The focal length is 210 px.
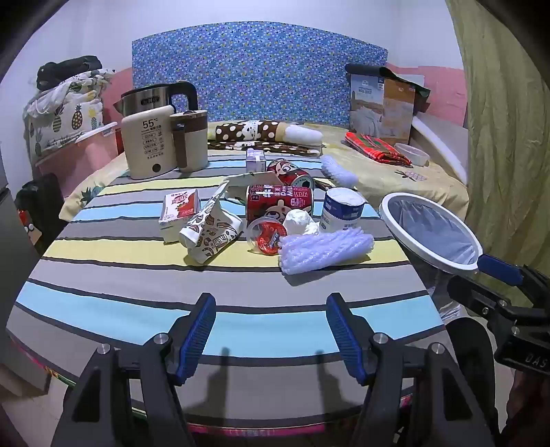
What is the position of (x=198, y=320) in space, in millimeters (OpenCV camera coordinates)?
(-34, 36, 87)

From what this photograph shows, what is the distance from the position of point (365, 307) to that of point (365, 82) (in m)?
1.47

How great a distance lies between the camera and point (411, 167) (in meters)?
0.88

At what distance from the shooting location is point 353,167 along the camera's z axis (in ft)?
2.42

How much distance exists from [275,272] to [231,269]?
0.05 metres

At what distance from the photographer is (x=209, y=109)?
1242 millimetres

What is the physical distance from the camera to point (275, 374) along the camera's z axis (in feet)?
0.45

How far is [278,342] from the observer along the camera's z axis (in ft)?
0.52

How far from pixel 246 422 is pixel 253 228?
0.19m

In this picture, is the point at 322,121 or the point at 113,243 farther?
the point at 322,121

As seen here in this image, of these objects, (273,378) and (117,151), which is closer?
(273,378)

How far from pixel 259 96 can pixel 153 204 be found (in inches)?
52.15

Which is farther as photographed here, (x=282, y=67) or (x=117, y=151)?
(x=282, y=67)

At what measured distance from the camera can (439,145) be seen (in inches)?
35.39

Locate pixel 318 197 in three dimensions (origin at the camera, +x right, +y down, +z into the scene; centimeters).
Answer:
(8.1, -7.7, 36.2)

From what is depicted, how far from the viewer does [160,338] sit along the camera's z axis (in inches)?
2.74

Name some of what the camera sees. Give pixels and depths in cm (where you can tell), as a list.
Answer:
- striped table (138,274): 20.2 cm
- crumpled tissue (299,221): 23.1 cm
- printed paper bag (209,233): 23.4 cm
- small clear cup (267,237)
- white foam net (326,249)
- small milk carton (179,209): 25.2 cm

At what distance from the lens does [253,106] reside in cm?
127.9
